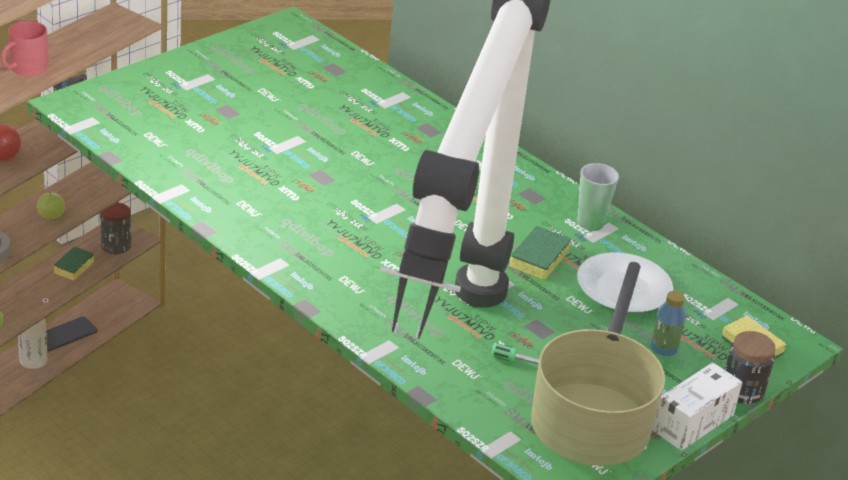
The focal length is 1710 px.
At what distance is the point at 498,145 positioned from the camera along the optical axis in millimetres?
2801

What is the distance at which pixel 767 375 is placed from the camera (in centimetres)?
281.5

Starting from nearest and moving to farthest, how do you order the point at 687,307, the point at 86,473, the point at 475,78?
the point at 475,78 → the point at 687,307 → the point at 86,473

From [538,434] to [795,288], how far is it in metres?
0.948

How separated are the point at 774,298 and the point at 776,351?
0.588 meters

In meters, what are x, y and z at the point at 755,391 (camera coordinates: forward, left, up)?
(2.823, -0.546, -0.250)

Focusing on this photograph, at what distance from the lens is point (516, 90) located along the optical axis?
2736 millimetres

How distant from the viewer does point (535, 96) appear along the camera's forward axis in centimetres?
381.0

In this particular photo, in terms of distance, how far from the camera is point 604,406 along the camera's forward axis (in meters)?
2.799

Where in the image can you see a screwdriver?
(510, 354)

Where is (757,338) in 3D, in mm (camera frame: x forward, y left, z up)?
(2820, -549, -162)

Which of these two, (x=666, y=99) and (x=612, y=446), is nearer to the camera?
(x=612, y=446)

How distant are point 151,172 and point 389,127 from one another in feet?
1.635

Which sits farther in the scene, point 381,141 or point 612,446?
point 381,141

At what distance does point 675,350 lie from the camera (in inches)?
115.23

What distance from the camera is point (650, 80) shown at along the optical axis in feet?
11.617

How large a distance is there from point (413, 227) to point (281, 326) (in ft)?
6.536

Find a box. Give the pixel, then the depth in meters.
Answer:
[697, 406], 2.714 meters

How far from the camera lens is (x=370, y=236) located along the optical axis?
10.246ft
